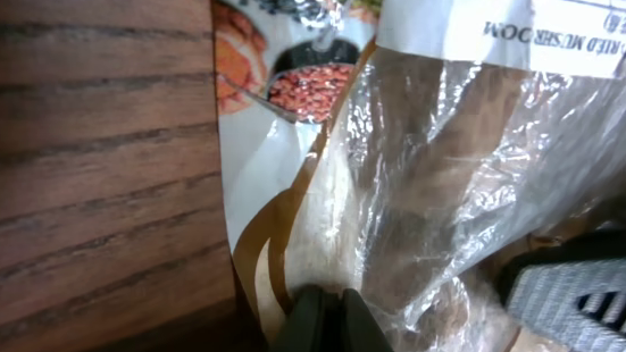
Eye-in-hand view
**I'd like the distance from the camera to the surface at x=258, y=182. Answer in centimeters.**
The surface at x=258, y=182 sits about 7.3 cm away.

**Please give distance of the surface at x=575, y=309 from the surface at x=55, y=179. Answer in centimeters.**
approx 10.7 cm

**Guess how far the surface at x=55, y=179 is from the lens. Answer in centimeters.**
4.9 cm, roughly.

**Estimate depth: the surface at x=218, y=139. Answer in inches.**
2.6 in from the camera.

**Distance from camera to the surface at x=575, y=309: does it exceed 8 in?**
No

